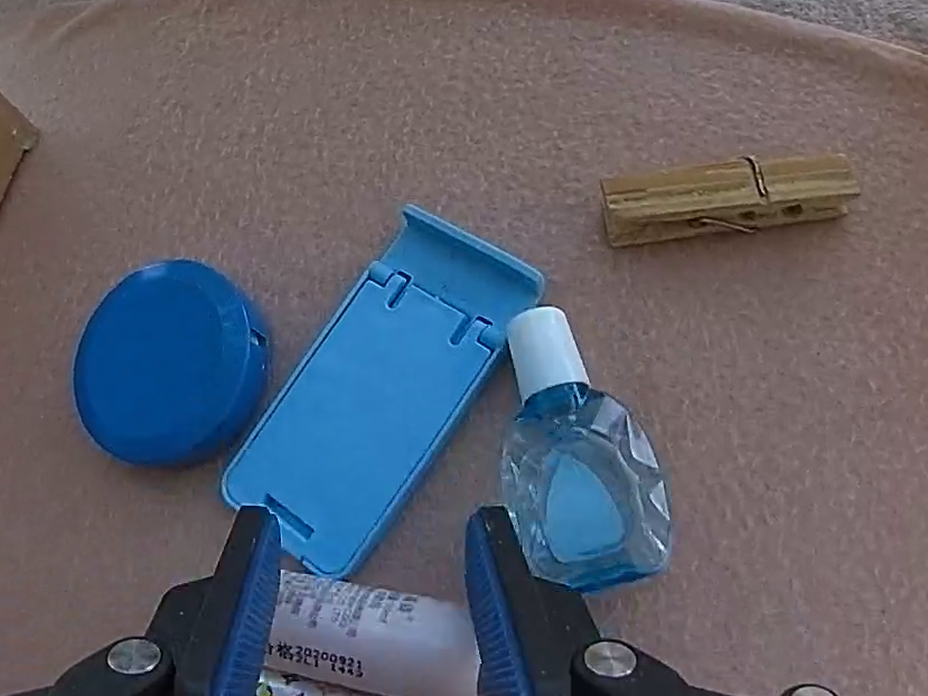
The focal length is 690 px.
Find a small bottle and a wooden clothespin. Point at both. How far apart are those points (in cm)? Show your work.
Small bottle: pixel (581, 472), depth ~ 11.9 cm
Wooden clothespin: pixel (743, 195), depth ~ 12.7 cm
Offset across the image ~ 6.7 cm
Depth offset = 12.7 - 11.9 = 0.8 cm
Distance = sqrt(offset across the image**2 + depth offset**2) = sqrt(6.7**2 + 0.8**2) = 6.7 cm
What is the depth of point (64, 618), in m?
0.15
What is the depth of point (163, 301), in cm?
15.7
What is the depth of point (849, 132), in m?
0.14
